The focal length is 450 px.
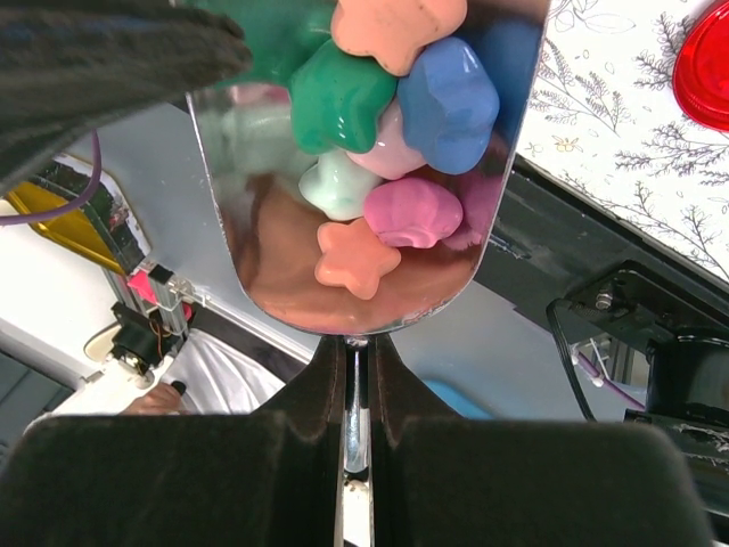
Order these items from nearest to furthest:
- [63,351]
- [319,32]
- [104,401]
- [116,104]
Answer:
[116,104] < [319,32] < [104,401] < [63,351]

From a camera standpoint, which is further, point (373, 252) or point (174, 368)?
point (174, 368)

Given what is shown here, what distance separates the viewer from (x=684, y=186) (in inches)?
9.58

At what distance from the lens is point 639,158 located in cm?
24.2

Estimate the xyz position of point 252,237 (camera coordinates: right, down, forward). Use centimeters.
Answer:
(-2.6, -1.0, 10.4)

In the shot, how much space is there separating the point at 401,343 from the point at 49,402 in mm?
1902

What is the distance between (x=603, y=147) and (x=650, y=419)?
6.80 inches

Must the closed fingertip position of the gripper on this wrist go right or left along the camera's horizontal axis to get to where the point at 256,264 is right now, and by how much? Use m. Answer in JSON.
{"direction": "left", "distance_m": 0.024}

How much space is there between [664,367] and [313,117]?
0.335 m

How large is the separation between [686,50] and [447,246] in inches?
6.61

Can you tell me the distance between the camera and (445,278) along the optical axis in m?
0.111

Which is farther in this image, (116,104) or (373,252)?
(373,252)

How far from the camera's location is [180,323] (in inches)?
35.04

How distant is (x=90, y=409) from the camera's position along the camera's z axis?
879mm

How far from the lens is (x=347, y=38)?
0.077 metres

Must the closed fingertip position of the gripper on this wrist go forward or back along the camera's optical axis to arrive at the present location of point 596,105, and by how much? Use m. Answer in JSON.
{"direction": "forward", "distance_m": 0.081}

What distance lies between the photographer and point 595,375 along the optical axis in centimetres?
42.2

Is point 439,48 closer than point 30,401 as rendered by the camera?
Yes

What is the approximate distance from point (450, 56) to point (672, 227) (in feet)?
0.836

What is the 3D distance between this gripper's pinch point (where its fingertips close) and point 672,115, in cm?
19.5

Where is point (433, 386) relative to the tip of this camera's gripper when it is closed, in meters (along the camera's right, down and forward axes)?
(0.093, 0.125, 0.448)

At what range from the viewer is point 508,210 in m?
0.313

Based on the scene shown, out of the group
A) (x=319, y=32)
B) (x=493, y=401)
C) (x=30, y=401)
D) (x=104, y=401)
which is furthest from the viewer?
(x=30, y=401)

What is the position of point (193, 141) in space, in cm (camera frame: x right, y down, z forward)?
(-15.8, -12.5, 40.8)

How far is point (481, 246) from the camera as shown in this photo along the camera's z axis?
0.342 ft

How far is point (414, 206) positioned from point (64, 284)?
2.117 meters

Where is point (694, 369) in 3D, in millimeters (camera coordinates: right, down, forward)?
(222, 61, 298)
